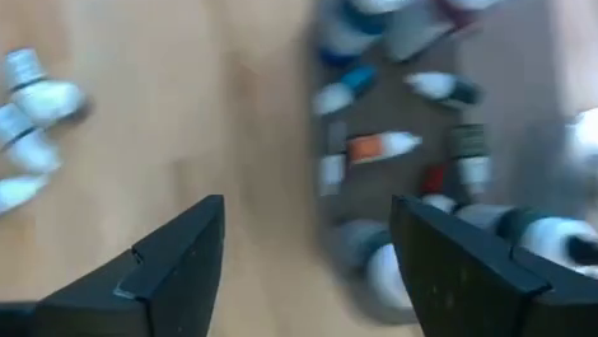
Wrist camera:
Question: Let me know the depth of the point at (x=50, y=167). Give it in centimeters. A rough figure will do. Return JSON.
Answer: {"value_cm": 25}

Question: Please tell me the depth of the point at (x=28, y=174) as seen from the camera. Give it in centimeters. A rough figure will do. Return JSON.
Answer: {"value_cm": 25}

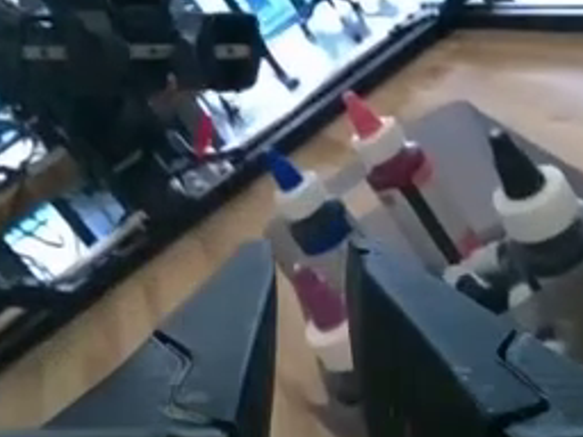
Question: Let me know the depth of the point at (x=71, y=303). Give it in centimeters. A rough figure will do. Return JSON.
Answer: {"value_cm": 75}

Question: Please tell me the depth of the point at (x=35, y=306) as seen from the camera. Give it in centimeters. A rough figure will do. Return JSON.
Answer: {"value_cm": 75}

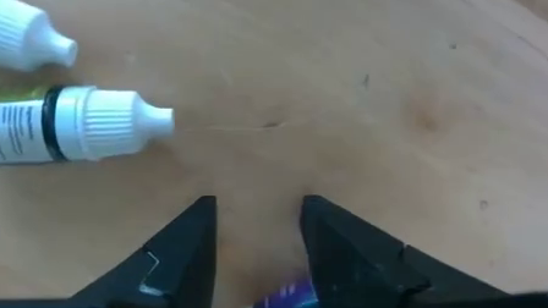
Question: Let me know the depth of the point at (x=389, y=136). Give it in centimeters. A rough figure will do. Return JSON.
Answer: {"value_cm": 10}

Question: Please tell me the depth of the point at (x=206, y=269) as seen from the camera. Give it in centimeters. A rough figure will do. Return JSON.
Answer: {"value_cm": 8}

